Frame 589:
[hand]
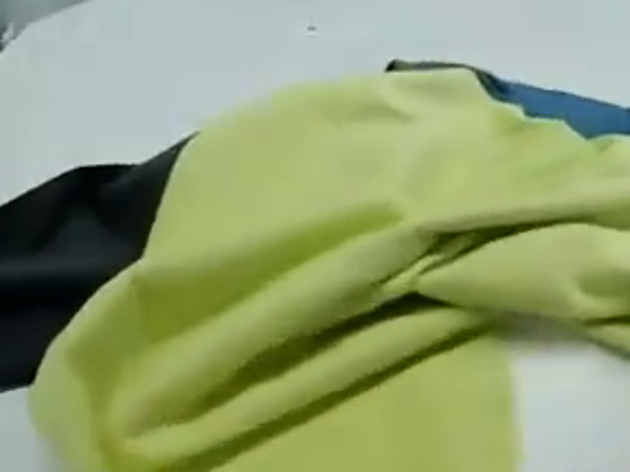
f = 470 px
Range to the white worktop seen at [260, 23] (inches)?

approximately 19 inches

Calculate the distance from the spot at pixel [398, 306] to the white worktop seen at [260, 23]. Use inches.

approximately 17 inches

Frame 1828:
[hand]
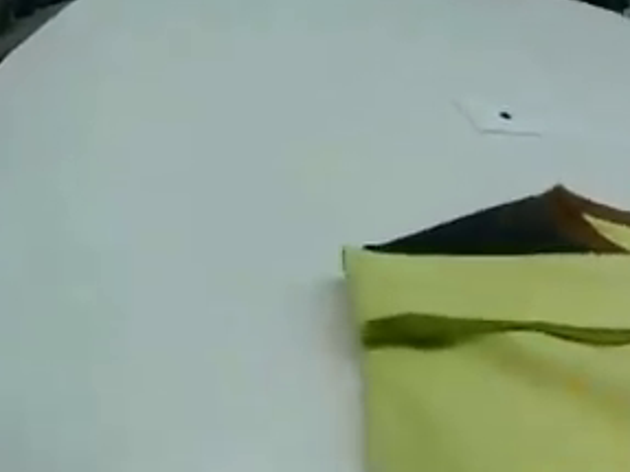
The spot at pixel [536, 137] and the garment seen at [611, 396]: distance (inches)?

approximately 8 inches

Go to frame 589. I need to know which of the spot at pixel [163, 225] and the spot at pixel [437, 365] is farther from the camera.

the spot at pixel [163, 225]

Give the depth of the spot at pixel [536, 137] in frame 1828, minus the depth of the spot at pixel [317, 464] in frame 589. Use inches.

6 inches

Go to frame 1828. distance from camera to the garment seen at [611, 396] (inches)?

approximately 6 inches

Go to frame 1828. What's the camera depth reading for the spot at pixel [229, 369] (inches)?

approximately 7 inches

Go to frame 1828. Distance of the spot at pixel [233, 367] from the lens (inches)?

approximately 7 inches

